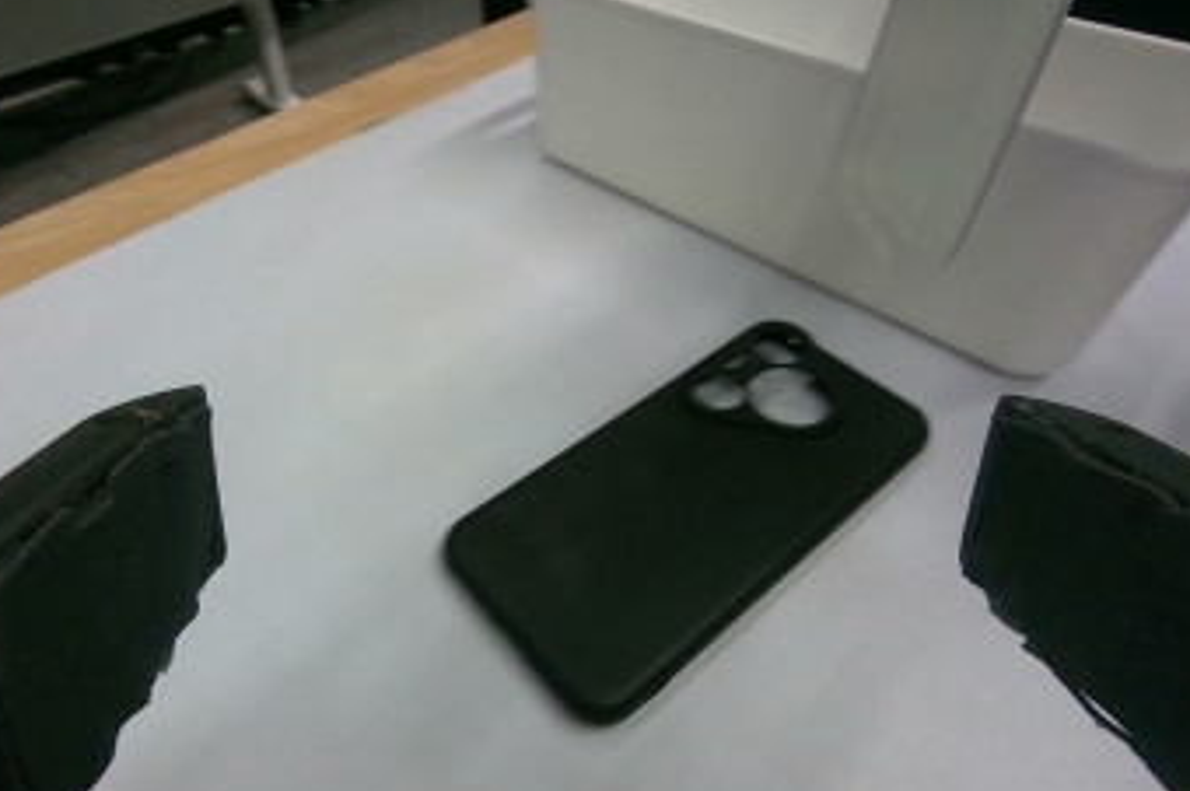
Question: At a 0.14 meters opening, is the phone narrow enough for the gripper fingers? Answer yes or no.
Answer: Yes

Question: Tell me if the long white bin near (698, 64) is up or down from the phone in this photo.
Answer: up

